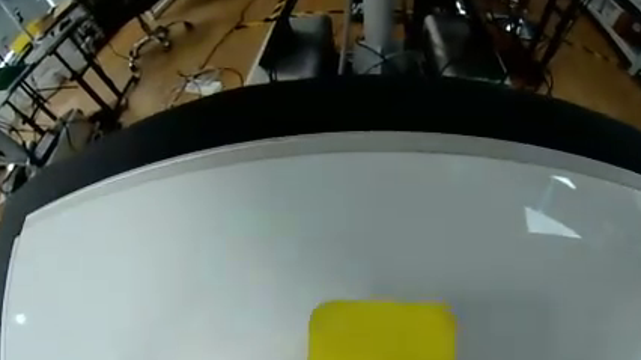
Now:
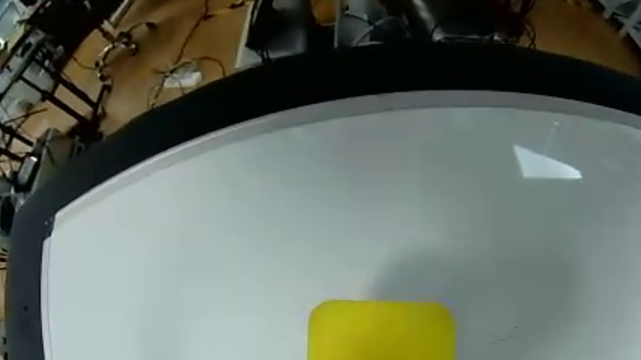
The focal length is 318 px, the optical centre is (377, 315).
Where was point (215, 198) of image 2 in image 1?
[118, 240]
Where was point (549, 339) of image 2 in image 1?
out of view
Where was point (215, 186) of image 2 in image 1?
[120, 228]
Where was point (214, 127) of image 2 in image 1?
[135, 166]
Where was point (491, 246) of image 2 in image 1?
hidden
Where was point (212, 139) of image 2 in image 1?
[131, 179]
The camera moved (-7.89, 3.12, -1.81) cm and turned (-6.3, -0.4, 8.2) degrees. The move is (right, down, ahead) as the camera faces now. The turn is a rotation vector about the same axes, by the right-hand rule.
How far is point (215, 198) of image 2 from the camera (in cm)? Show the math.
Match in image 1: (118, 240)
Lens distortion: too large to triangulate
Depth ≈ 17.0 cm
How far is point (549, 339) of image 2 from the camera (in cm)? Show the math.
Match in image 1: out of view, so can't triangulate
Depth ≈ 16.3 cm
